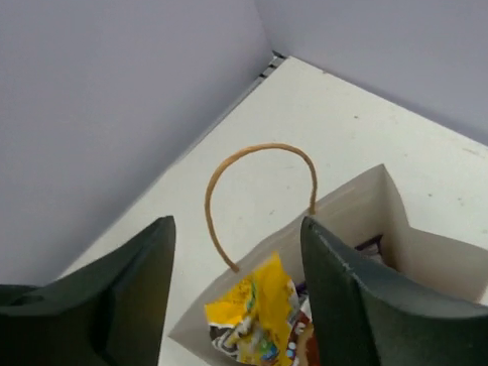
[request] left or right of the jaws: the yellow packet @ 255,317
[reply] Looks like right.
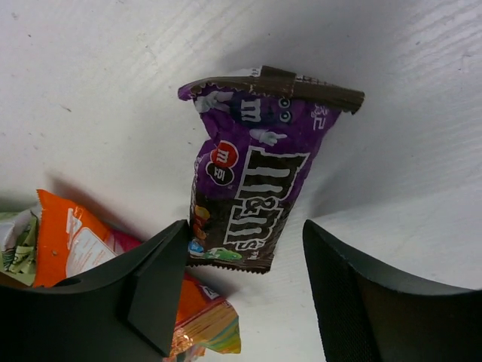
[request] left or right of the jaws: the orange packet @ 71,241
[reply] Looks like left.
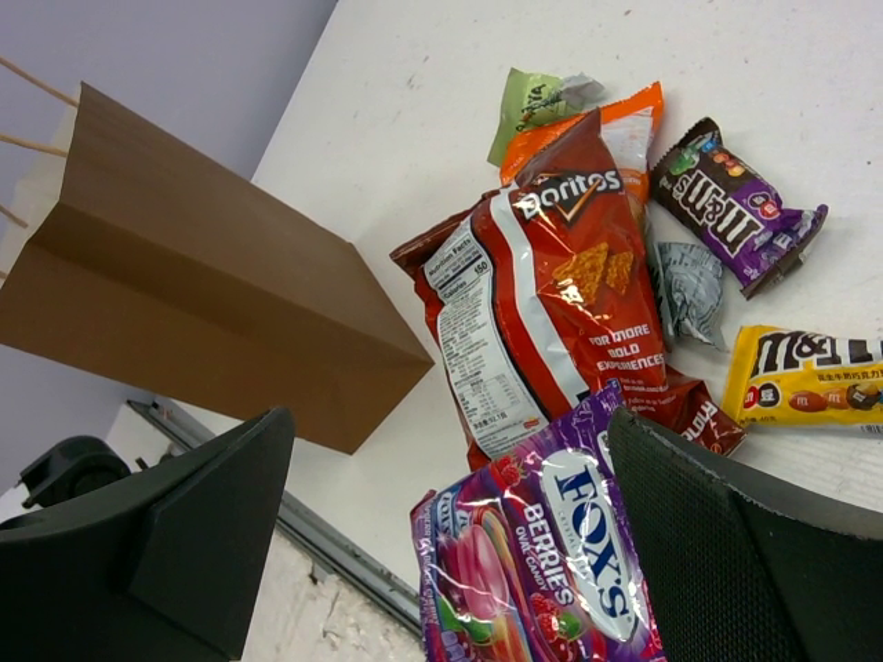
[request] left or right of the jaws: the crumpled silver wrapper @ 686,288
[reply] Looks like right.
